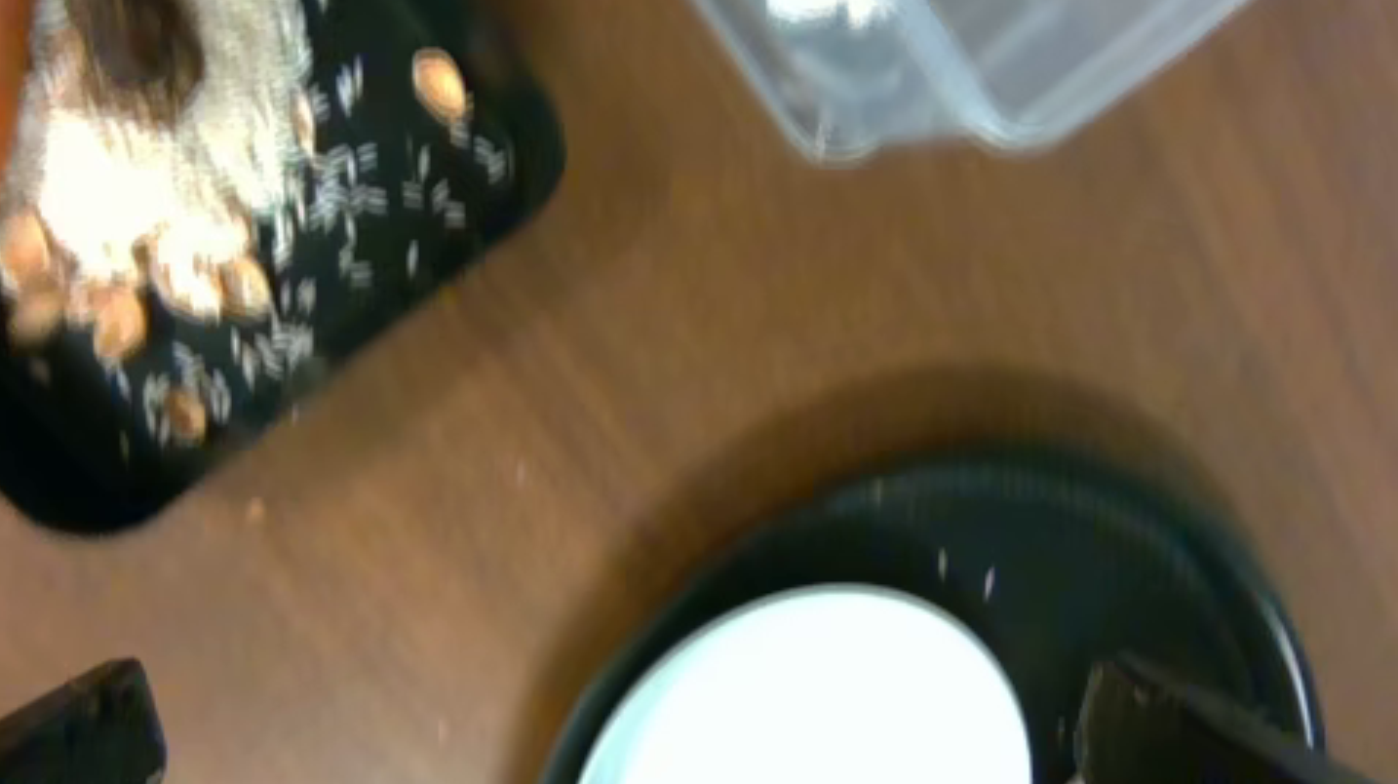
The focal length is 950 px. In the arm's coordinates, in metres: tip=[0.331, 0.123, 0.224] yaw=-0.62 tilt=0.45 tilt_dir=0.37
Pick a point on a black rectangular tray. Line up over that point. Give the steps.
Black rectangular tray: at (45, 440)
Spot straight below the gripper: (448, 412)
Gap right in the picture ≈ -0.121 m
Gap up in the picture ≈ -0.006 m
Picture right, in the arm's axes = (cos(yaw), sin(yaw)) = (cos(-0.62), sin(-0.62)) = (0.814, -0.581)
Picture up, in the arm's axes = (-sin(yaw), cos(yaw)) = (0.581, 0.814)
Move = gap right · picture right + gap up · picture up = -0.121 · (0.814, -0.581) + (-0.006) · (0.581, 0.814) = (-0.102, 0.065) m
New position = tip + move = (0.331, 0.123) + (-0.102, 0.065) = (0.229, 0.188) m
Distance to move = √((-0.102)² + 0.065²) = 0.121 m
Already lined up (within 0.02 m)? 0.121 ≥ 0.02, so no
